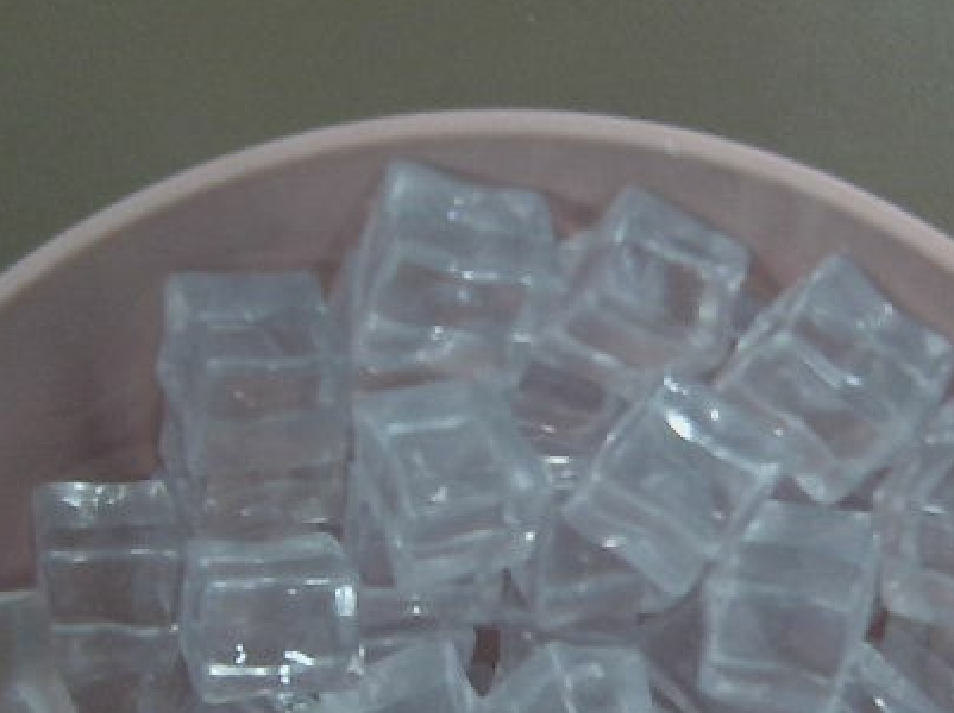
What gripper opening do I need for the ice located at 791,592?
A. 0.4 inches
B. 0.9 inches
B
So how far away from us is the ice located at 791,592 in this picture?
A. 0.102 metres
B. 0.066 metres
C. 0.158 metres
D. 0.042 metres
C
